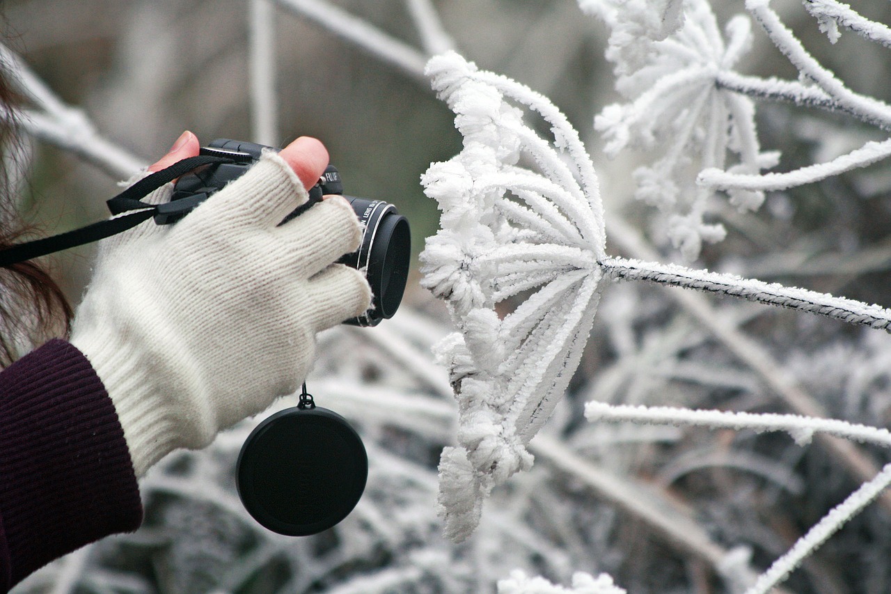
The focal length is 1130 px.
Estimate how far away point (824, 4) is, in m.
0.48
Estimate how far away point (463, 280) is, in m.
0.47
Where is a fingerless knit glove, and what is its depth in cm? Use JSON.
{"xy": [216, 310], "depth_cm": 53.1}
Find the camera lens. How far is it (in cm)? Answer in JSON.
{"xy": [381, 257], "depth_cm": 57.1}
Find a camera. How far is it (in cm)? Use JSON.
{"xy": [371, 213], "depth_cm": 57.1}
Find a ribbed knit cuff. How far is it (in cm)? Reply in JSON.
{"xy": [132, 396], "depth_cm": 52.3}
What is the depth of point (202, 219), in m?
0.53
